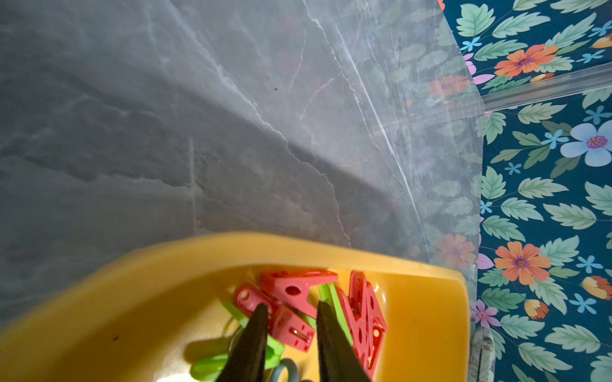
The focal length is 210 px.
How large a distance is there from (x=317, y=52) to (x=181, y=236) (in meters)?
0.140

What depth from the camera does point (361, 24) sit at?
185mm

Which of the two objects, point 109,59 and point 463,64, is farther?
point 463,64

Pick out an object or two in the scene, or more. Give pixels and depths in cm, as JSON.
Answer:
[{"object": "red clothespin", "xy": [292, 328], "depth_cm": 11.9}]

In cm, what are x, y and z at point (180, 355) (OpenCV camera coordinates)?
(-5.0, 6.6, 9.2)

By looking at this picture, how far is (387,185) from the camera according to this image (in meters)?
0.215

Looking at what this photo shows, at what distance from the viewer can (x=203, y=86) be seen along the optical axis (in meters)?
0.101

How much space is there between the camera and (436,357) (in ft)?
0.526

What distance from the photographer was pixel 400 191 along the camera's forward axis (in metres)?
0.234

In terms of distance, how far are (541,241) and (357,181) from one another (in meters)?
0.576

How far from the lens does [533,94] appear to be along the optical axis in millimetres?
493

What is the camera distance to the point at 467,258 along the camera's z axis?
425mm

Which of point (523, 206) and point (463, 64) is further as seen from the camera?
point (523, 206)

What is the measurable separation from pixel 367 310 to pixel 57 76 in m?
0.205

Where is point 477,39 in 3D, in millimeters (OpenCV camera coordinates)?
(331, -260, 390)

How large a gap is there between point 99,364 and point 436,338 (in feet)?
0.662

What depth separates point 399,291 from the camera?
179 mm

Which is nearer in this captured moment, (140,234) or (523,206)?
(140,234)
